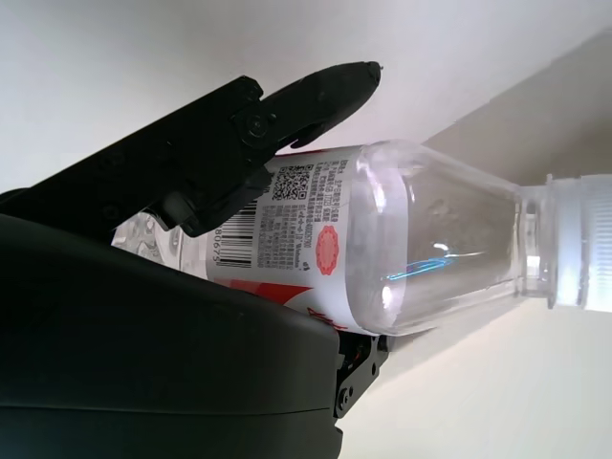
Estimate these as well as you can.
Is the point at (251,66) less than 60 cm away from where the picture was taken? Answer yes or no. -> Yes.
